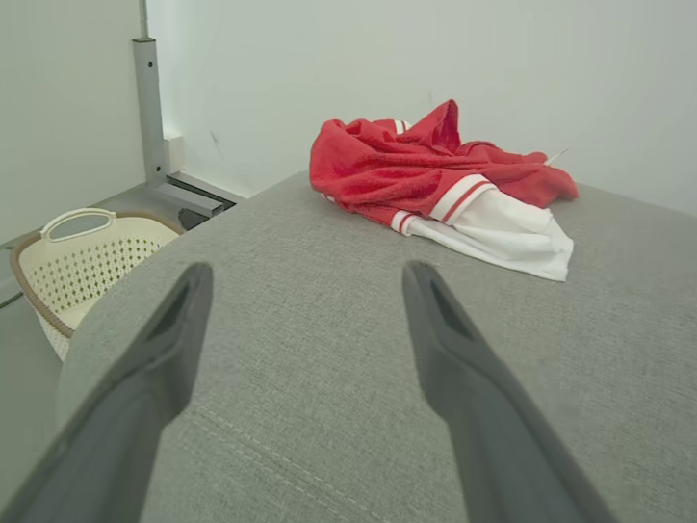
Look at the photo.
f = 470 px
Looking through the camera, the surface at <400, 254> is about 363 millimeters away.
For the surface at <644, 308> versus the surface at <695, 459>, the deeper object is the surface at <644, 308>.
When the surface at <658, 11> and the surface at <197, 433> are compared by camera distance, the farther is the surface at <658, 11>.
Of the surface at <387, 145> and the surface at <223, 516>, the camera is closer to the surface at <223, 516>.
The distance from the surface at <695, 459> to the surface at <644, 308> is 114 millimeters.
